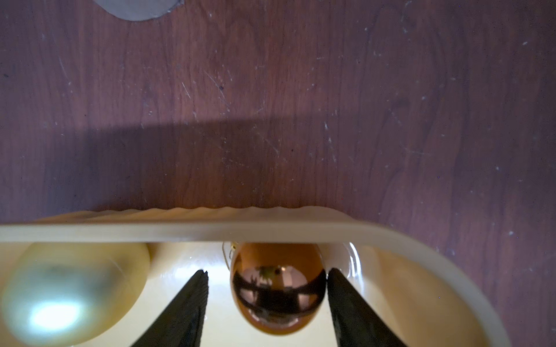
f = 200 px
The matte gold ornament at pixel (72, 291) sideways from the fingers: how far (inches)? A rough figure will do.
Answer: 4 inches to the left.
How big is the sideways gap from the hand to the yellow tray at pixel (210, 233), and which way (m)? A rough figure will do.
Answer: 0.02 metres to the left.
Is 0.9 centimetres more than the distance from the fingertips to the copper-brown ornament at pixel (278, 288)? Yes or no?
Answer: No.
